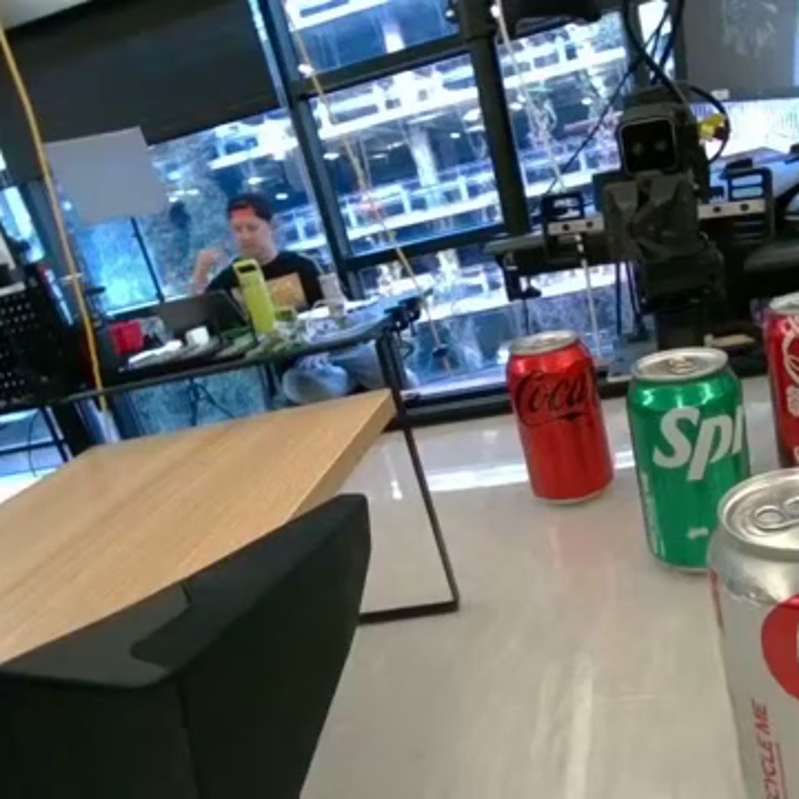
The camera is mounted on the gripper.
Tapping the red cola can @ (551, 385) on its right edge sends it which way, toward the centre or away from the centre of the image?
toward the centre
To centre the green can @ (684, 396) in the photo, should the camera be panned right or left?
right
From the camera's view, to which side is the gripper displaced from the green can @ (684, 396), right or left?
left
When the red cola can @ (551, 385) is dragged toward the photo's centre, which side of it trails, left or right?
right
